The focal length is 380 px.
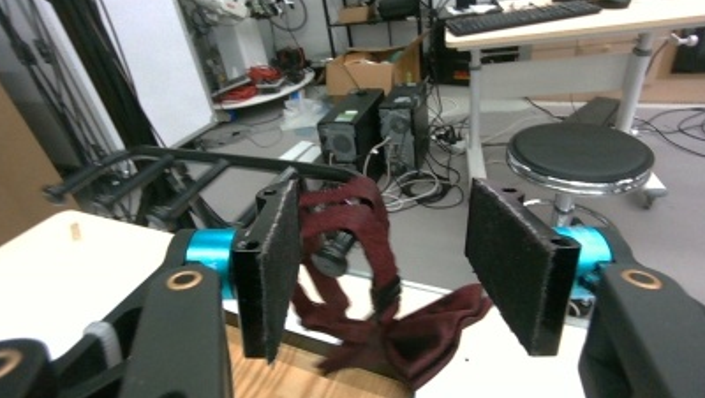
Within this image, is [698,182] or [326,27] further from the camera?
[326,27]

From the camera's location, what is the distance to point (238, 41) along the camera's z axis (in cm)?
267.6

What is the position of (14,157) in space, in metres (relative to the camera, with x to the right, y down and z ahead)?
(-1.389, -0.171, 1.534)

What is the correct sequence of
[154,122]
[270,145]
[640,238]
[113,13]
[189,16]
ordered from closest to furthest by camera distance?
[640,238] < [113,13] < [154,122] < [270,145] < [189,16]

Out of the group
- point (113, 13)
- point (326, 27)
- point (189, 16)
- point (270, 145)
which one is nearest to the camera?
point (113, 13)

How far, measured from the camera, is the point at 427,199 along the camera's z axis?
1.601 metres

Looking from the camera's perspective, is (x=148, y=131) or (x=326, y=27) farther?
(x=326, y=27)

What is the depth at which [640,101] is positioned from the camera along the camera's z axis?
6.645ft

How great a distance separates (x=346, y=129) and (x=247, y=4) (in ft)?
5.457

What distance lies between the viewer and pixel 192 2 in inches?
95.19

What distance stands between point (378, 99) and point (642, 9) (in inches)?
36.21

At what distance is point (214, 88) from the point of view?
8.899ft

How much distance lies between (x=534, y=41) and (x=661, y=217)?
2.527 feet

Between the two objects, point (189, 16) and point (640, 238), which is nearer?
point (640, 238)

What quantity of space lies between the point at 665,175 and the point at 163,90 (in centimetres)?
238.4

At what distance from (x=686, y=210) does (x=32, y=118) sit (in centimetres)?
297.2

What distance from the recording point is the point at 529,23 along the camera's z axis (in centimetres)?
113.9

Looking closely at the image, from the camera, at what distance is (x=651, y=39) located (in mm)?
1353

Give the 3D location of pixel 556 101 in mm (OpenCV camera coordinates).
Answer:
(1161, -559, 2193)

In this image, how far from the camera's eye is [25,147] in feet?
5.113

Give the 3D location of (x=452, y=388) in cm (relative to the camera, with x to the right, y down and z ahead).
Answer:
(7.1, 13.6, 27.7)

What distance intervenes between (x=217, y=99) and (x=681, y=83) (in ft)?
8.803

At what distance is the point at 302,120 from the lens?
2557mm
